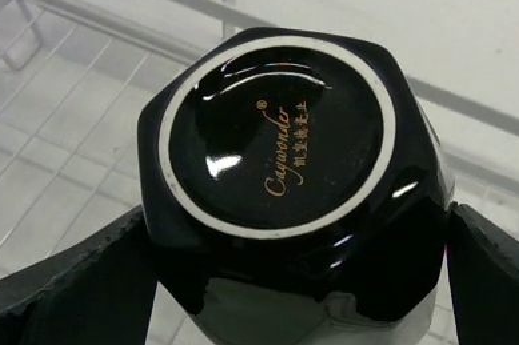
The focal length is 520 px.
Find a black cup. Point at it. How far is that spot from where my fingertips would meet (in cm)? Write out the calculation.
Where the fingertips would meet: pixel (302, 244), depth ≈ 14.8 cm
Black cup: pixel (298, 187), depth ≈ 9.4 cm
Forward = object depth - fingertip depth = 9.4 - 14.8 = -5.4 cm
Right of the fingertips ≈ 0.2 cm
Down from the fingertips ≈ -1.9 cm
Total distance = √(forward² + right² + down²) = √((-5.4)² + 0.2² + (-1.9)²) = 5.7 cm
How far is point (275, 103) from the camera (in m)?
0.10
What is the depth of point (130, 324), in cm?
12.4
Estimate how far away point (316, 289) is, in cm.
9.3
